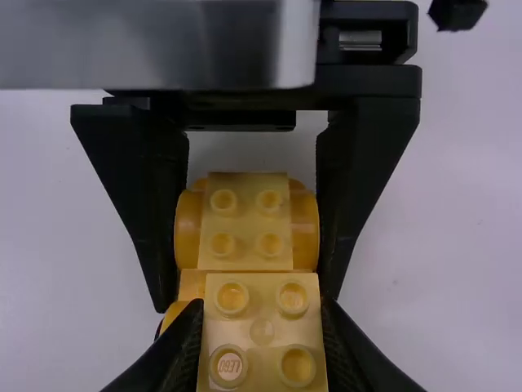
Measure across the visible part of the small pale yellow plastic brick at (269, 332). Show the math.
Real span ~ 3.1 cm
Edges: (203, 332), (321, 332)
Apparent span = 321 - 203 = 118 px
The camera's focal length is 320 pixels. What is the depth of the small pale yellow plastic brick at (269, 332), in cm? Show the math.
Distance from the camera = focal length * real span / apparent span = 320 * 3.1 / 118 = 8.4 cm
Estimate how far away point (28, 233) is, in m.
0.150
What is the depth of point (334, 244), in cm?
11.1
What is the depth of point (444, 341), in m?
0.134
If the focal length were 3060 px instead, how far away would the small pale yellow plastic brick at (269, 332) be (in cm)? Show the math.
Distance from the camera = focal length * real span / apparent span = 3060 * 3.1 / 118 = 80.4 cm
